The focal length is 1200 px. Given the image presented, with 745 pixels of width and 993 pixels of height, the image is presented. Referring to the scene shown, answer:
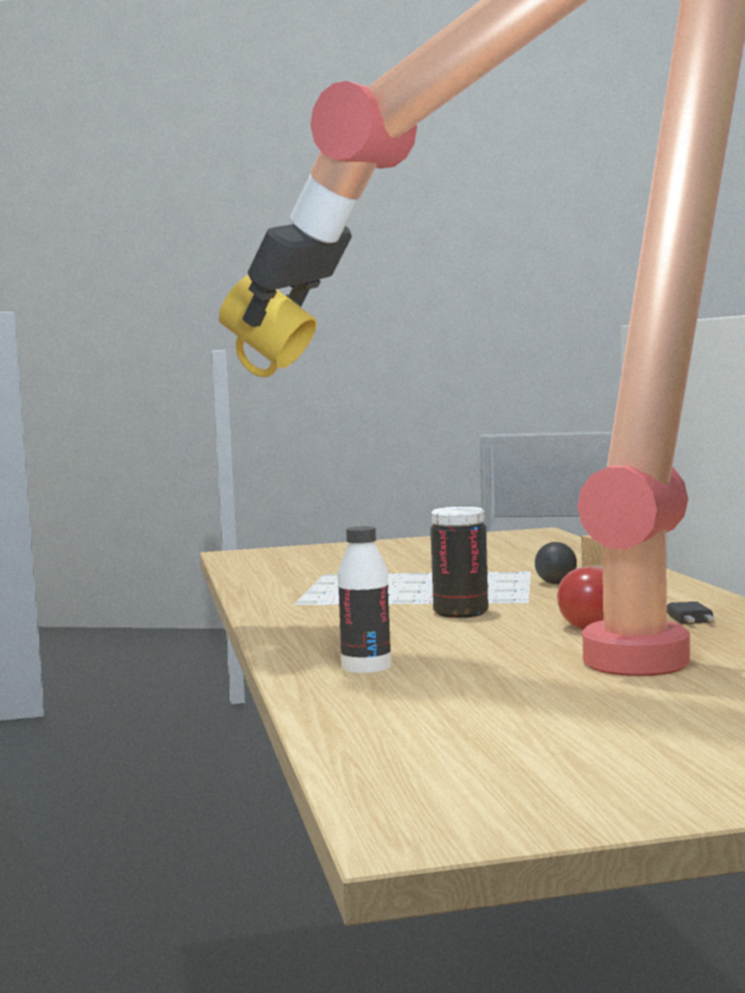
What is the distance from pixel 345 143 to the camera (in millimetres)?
1230

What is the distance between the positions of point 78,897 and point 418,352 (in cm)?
260.3

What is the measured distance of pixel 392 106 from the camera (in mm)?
1213

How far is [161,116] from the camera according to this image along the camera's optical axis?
4.602 m

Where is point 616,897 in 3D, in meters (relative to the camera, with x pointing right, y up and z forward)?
(0.472, -0.777, 2.316)

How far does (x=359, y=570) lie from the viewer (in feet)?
3.848

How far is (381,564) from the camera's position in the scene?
3.887ft

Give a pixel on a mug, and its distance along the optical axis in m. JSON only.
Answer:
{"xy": [269, 330], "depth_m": 1.345}

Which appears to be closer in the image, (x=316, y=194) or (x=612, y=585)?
(x=612, y=585)

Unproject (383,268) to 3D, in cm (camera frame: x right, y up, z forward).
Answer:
(4.2, 85.7, 448.9)

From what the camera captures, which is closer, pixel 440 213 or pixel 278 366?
pixel 278 366

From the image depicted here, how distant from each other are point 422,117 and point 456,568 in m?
0.504

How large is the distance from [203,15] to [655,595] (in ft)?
13.082

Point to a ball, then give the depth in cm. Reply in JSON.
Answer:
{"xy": [555, 561], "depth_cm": 156.1}

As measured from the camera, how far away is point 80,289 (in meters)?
4.757

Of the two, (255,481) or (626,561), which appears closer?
(626,561)

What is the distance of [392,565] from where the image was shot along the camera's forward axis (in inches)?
70.12

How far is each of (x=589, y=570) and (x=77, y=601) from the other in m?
3.912

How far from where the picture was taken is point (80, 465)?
485.0cm
